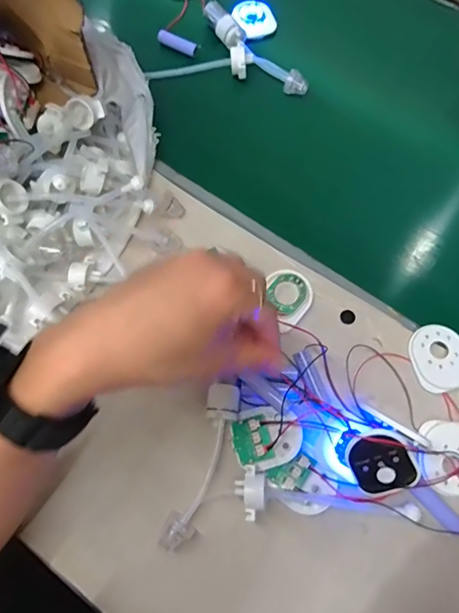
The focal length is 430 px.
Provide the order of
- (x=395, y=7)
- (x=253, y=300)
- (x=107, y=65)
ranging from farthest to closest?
(x=395, y=7) → (x=107, y=65) → (x=253, y=300)

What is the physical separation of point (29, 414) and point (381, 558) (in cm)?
28.3

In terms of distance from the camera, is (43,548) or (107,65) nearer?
(43,548)

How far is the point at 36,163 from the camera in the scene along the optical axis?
0.374m

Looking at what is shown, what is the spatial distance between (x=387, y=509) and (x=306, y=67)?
0.605 m

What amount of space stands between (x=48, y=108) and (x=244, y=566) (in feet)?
1.377

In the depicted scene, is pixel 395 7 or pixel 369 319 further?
pixel 395 7

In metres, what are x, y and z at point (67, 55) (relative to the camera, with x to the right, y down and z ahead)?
(-0.157, -0.242, 0.415)

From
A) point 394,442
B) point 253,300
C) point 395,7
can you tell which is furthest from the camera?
point 395,7

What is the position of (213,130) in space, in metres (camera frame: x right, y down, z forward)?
(-0.022, -0.250, 0.611)

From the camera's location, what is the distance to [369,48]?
61.6 cm

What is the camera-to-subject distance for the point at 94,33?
1.387 feet

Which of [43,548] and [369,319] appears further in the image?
[369,319]

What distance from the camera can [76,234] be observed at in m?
0.376

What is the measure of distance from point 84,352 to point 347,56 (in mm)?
611

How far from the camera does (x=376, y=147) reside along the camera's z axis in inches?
27.23

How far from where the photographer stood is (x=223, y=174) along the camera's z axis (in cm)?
66.1

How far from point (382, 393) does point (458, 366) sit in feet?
0.220

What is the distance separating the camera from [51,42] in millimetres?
396

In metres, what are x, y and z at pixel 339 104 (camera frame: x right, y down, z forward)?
(0.169, -0.309, 0.664)

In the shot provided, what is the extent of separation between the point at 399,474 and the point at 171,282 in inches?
9.19

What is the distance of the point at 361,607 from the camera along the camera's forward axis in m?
0.318

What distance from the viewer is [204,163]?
0.636 meters
